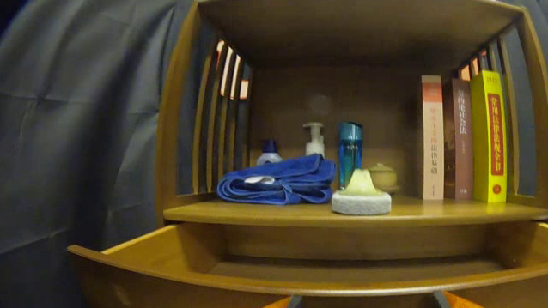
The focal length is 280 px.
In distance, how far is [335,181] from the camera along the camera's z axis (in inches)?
25.78

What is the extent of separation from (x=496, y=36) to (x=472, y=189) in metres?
0.378

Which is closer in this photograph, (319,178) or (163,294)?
(163,294)

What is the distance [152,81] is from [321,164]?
94.3 centimetres

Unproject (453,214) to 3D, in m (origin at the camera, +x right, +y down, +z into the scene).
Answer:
(0.216, 0.084, 0.285)

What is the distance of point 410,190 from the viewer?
62.4 cm

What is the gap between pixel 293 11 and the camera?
0.459 m

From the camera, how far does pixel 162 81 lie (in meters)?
1.143

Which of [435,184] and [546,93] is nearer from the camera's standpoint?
[546,93]

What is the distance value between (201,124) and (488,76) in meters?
0.537

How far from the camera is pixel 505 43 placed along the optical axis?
37.4cm

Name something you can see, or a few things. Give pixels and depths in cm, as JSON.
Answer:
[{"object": "blue tumbler", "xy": [350, 152], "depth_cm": 61.5}, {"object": "small jar", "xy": [383, 176], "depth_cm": 56.3}, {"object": "pump bottle", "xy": [314, 138], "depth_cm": 66.4}, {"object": "countertop", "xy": [459, 212], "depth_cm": 29.6}, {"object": "small blue-capped bottle", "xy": [269, 151], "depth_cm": 68.2}]

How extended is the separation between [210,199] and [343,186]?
29.8 centimetres

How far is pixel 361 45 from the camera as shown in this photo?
0.580 meters

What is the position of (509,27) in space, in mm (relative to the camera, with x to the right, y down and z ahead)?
(405, -307, 342)

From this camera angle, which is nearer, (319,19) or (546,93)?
(546,93)

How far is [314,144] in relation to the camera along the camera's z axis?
65.8cm

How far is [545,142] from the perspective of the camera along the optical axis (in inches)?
9.89
